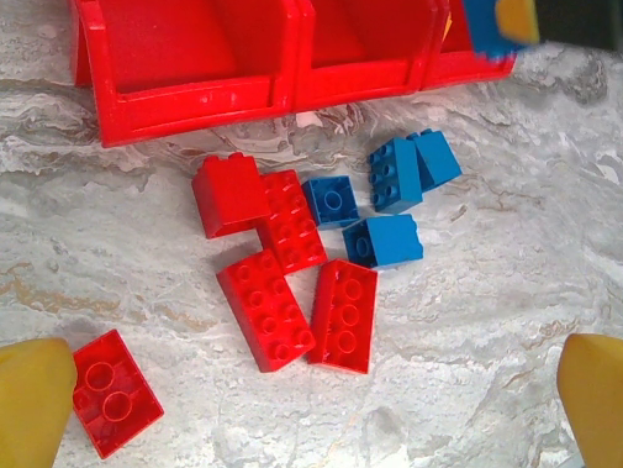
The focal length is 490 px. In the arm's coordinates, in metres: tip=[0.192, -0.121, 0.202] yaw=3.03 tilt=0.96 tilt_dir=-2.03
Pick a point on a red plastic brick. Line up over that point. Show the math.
Red plastic brick: pixel (116, 404)
Spot straight below the gripper: (150, 388)
Error right in the image ≈ -0.018 m
Error up in the image ≈ -0.007 m
Image right, in the arm's axes = (cos(yaw), sin(yaw)) = (cos(3.03), sin(3.03)) = (-0.994, 0.111)
Image up, in the arm's axes = (-sin(yaw), cos(yaw)) = (-0.111, -0.994)
Move = error right * image right + error up * image up = -0.018 * (-0.994, 0.111) + (-0.007) * (-0.111, -0.994) = (0.019, 0.005) m
New position = tip + move = (0.192, -0.121) + (0.019, 0.005) = (0.211, -0.116) m
Distance to move = sqrt(0.019^2 + 0.005^2) = 0.01965 m
Lined up already (within 0.02 m)? 0.01965 < 0.02, so yes
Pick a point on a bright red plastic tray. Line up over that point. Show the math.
Bright red plastic tray: pixel (228, 3)
Spot straight below the gripper: (150, 388)
Error right in the image ≈ 0.014 m
Error up in the image ≈ 0.248 m
Image right, in the arm's axes = (cos(yaw), sin(yaw)) = (cos(3.03), sin(3.03)) = (-0.994, 0.111)
Image up, in the arm's axes = (-sin(yaw), cos(yaw)) = (-0.111, -0.994)
Move = error right * image right + error up * image up = 0.014 * (-0.994, 0.111) + 0.248 * (-0.111, -0.994) = (-0.041, -0.245) m
New position = tip + move = (0.192, -0.121) + (-0.041, -0.245) = (0.151, -0.366) m
Distance to move = sqrt((-0.041)^2 + (-0.245)^2) = 0.248 m
Lined up already (within 0.02 m)? 0.248 >= 0.02, so no
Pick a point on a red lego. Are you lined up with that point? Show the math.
Red lego: pixel (343, 311)
Spot straight below the gripper: (150, 388)
Error right in the image ≈ 0.107 m
Error up in the image ≈ 0.045 m
Image right, in the arm's axes = (cos(yaw), sin(yaw)) = (cos(3.03), sin(3.03)) = (-0.994, 0.111)
Image up, in the arm's axes = (-sin(yaw), cos(yaw)) = (-0.111, -0.994)
Move = error right * image right + error up * image up = 0.107 * (-0.994, 0.111) + 0.045 * (-0.111, -0.994) = (-0.111, -0.033) m
New position = tip + move = (0.192, -0.121) + (-0.111, -0.033) = (0.081, -0.154) m
Distance to move = sqrt((-0.111)^2 + (-0.033)^2) = 0.116 m
Lined up (within 0.02 m)? 0.116 >= 0.02, so no
